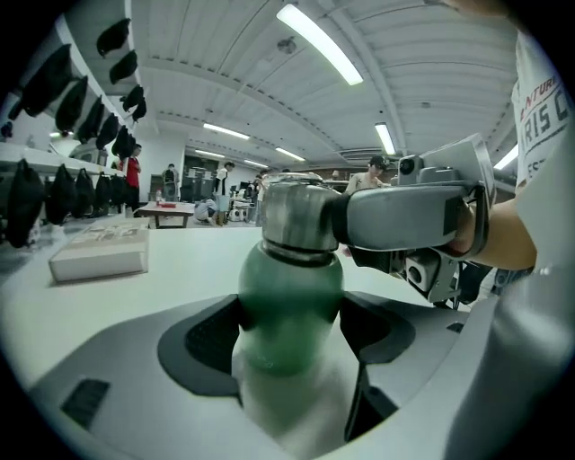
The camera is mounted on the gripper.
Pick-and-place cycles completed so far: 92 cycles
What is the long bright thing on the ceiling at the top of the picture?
A ceiling light
Check: the green bottle @ column 290, row 302 nearer than 0.2 m to camera? True or false?
True.
distance camera the surface at column 324, row 269
Tell me briefly.
Roughly 0.08 m.
Estimate the distance from the camera to the surface at column 345, row 123. Tell me briefly.
About 2.45 m.
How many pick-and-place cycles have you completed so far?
I have completed 92 cycles so far.
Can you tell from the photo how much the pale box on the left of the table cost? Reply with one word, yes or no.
No
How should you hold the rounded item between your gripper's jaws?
Gently but firmly, keeping it upright
Camera-wise, the surface at column 282, row 120 or the surface at column 183, row 221, which is closer? Reply in plain English.
The surface at column 183, row 221, by the look of it.
